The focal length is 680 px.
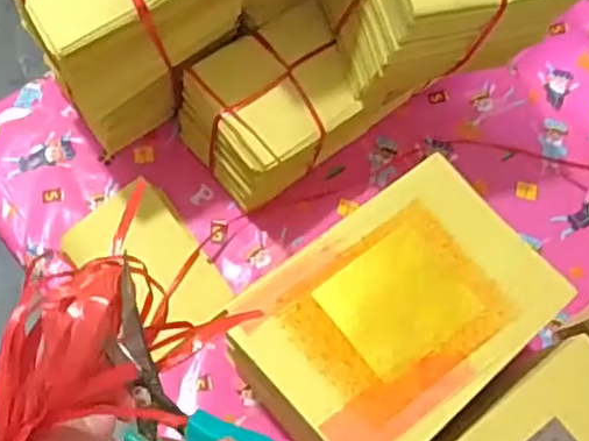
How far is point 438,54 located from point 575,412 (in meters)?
0.313

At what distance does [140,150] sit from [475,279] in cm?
36.4

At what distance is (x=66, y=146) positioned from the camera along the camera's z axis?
708mm

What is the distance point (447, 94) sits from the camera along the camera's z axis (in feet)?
2.646

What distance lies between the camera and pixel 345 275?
555mm

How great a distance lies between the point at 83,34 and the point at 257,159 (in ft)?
0.618

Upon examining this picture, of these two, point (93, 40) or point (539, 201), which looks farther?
point (539, 201)

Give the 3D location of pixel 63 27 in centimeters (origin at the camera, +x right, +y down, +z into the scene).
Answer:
(-17.0, -14.2, 48.3)

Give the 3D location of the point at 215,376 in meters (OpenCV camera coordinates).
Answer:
(-0.076, 0.150, 0.647)

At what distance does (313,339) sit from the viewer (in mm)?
529

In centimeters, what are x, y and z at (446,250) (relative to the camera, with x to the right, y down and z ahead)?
(12.2, 2.5, 57.5)

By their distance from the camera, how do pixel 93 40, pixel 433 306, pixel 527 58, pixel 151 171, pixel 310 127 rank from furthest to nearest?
1. pixel 527 58
2. pixel 151 171
3. pixel 310 127
4. pixel 433 306
5. pixel 93 40

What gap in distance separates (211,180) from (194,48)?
0.158 m

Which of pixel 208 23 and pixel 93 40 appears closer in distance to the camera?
pixel 93 40

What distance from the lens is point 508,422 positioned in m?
0.562

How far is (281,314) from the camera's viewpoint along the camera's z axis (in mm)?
532

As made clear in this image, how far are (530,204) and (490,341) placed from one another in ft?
0.910

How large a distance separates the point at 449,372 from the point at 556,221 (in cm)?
31.5

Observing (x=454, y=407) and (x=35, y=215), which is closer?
(x=454, y=407)

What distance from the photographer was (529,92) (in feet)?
2.708

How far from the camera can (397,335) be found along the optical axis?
0.539 m

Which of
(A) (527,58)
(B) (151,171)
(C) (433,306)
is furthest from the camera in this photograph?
(A) (527,58)

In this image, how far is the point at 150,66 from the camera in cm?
57.6
